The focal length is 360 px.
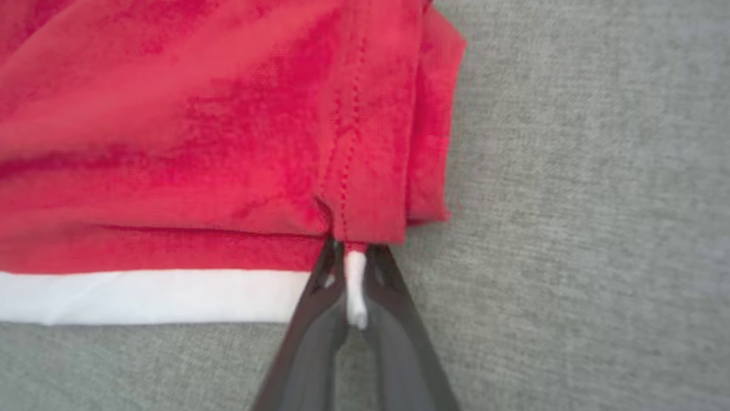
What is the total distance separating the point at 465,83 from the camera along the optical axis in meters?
0.105

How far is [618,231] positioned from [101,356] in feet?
0.470

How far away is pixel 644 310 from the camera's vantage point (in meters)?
0.081

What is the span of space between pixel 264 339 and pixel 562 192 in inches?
3.28

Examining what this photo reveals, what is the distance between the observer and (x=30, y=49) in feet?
0.415

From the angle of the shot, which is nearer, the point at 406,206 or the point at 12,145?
the point at 406,206

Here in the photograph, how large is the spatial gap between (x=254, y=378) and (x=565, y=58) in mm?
119

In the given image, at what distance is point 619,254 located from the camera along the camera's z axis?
85 mm

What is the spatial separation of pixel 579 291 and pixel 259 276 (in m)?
0.078

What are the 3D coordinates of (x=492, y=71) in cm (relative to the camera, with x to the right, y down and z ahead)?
(3.6, -3.7, 10.5)

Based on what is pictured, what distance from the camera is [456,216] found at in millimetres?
94

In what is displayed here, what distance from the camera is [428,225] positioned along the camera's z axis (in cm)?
9.4

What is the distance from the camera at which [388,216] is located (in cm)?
8.5

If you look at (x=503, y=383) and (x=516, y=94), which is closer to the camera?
(x=503, y=383)

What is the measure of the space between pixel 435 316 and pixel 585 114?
64 mm

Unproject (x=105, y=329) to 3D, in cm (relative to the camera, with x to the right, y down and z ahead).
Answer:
(-7.9, 3.8, 10.4)

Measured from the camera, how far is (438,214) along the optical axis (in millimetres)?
90

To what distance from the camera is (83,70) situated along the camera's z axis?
125 millimetres

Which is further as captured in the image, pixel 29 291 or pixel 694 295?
pixel 29 291

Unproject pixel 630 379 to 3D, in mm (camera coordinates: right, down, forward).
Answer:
(55, 36, 77)

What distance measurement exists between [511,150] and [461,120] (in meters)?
0.015
